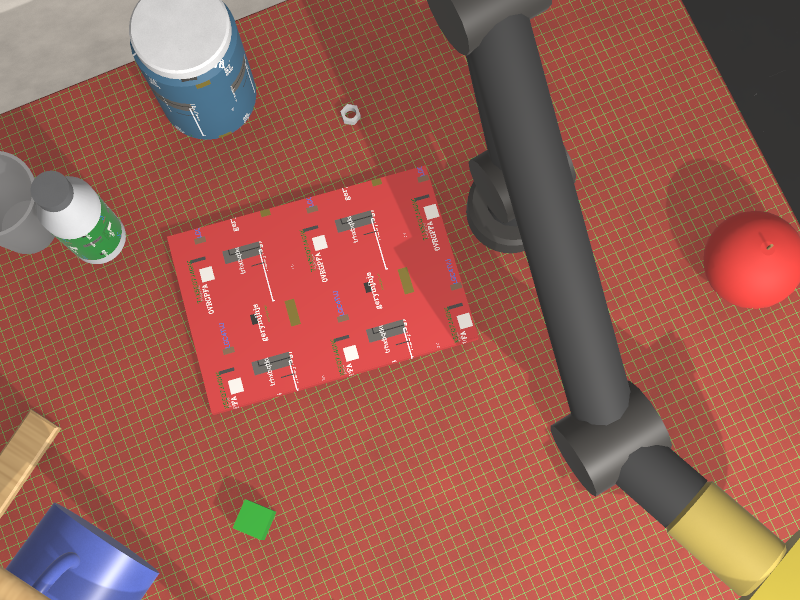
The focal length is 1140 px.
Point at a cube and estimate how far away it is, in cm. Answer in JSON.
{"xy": [254, 519], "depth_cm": 94.9}
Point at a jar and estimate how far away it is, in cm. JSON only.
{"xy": [194, 64], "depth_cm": 90.2}
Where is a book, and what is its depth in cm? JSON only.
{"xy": [320, 289], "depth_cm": 100.5}
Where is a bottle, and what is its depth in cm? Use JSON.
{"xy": [78, 217], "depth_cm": 91.5}
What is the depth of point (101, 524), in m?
0.974
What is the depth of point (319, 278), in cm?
100.7
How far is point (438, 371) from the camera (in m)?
1.000
